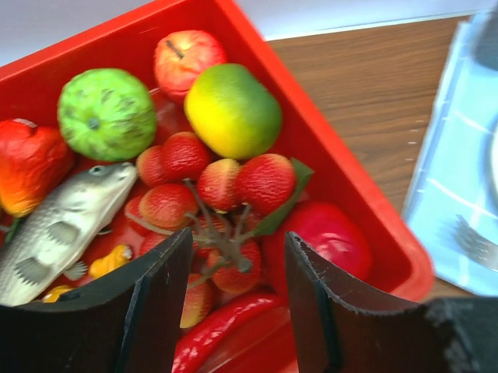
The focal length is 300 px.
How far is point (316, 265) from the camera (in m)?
0.099
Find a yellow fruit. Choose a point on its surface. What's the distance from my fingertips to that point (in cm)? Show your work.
Where the fingertips would meet: at (237, 239), depth ≈ 14.8 cm
Yellow fruit: at (234, 114), depth ≈ 20.6 cm
Ahead = object depth − fingertip depth = 20.6 − 14.8 = 5.8 cm
Right of the fingertips ≈ -0.5 cm
Down from the fingertips ≈ -7.5 cm
Total distance = √(ahead² + right² + down²) = √(5.8² + (-0.5)² + (-7.5)²) = 9.5 cm
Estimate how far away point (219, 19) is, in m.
0.259
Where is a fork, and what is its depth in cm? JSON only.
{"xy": [479, 249], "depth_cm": 26.2}
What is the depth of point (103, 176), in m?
0.244
